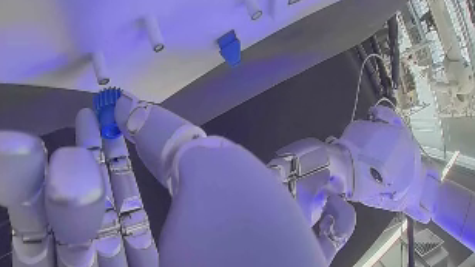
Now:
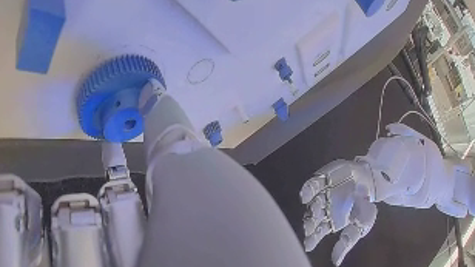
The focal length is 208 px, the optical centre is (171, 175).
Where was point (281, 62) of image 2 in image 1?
out of view
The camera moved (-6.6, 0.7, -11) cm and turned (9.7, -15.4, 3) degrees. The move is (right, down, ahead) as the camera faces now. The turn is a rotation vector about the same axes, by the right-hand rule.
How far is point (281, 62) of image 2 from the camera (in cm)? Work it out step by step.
In image 1: out of view, so can't triangulate
Depth: about 18.5 cm
